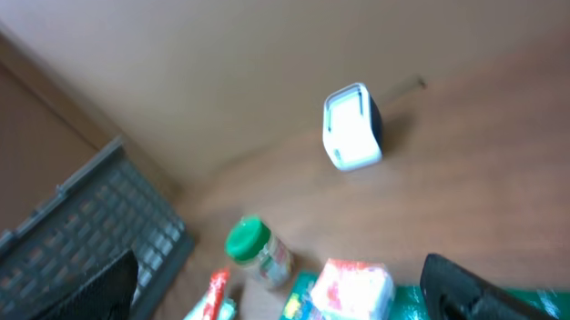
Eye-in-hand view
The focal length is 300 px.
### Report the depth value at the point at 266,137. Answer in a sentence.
From the viewpoint of this photo, the point at 266,137 is 821 mm away.

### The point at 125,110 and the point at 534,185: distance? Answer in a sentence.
From the point at 125,110 to the point at 534,185 it is 1024 mm.

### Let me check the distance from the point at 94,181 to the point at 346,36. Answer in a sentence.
A string stretched from the point at 94,181 to the point at 346,36 would measure 547 mm.

